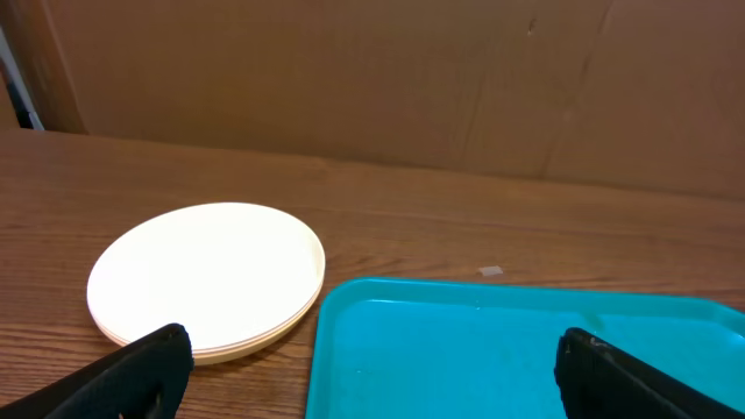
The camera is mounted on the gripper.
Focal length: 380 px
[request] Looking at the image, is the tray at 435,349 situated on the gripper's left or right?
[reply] Right.
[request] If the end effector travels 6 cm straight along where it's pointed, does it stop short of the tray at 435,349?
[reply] Yes.
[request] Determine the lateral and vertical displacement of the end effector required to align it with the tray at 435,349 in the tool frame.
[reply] Right by 4.9 cm; down by 16.1 cm.
